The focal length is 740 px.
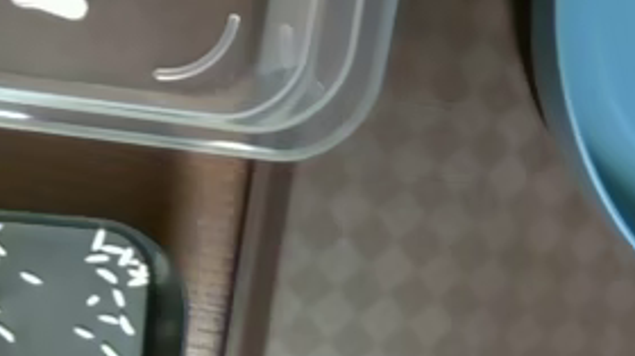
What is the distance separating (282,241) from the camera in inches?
9.21

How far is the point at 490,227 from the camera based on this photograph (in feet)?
0.824

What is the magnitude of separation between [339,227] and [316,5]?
0.305ft

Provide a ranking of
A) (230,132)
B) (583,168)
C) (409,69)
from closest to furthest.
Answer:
(230,132) < (583,168) < (409,69)

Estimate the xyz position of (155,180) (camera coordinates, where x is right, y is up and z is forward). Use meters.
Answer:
(-0.050, -0.001, 0.226)

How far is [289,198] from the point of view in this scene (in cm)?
23.4

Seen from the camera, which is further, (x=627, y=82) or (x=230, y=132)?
(x=627, y=82)

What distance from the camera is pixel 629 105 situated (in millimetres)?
258

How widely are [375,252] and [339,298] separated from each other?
0.019 meters

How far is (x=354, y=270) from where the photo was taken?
0.241 m

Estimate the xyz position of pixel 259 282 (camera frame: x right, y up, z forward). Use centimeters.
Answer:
(-1.8, -3.3, 23.3)

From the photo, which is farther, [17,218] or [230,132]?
[17,218]

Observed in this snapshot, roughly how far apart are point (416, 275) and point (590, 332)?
72 millimetres

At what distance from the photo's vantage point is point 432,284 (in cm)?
24.7

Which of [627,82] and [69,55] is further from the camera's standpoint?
[627,82]

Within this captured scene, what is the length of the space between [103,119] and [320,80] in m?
0.042

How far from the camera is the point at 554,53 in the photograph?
0.202m

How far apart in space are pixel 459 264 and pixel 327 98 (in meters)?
0.128

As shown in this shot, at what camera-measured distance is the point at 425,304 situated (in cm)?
24.8

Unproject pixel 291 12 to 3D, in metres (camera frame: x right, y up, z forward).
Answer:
(-0.007, 0.045, 0.203)

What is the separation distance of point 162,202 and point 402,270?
0.082m

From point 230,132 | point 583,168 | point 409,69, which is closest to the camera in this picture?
point 230,132

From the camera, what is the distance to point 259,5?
0.225m
